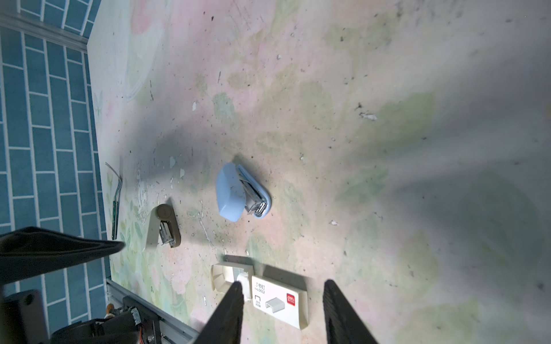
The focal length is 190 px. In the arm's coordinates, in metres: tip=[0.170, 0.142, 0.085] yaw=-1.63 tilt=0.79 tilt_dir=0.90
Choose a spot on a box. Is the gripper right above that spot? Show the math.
Box: at (280, 300)
Where the gripper would land: (338, 244)
Error right in the image: about -0.048 m
Error up in the image: about -0.055 m
Image right, in the arm's axes = (cos(yaw), sin(yaw)) = (cos(-1.63), sin(-1.63)) = (-0.059, -0.998)
Image up, in the arm's axes = (-sin(yaw), cos(yaw)) = (0.998, -0.059)
Move = error right * image right + error up * image up = -0.048 * (-0.059, -0.998) + (-0.055) * (0.998, -0.059) = (-0.052, 0.051) m
Target = tip + move = (0.170, 0.142) + (-0.052, 0.051) = (0.118, 0.193) m
Distance to move = sqrt((-0.052)^2 + 0.051^2) = 0.073 m
Lined up (within 0.02 m)? 0.073 >= 0.02, so no
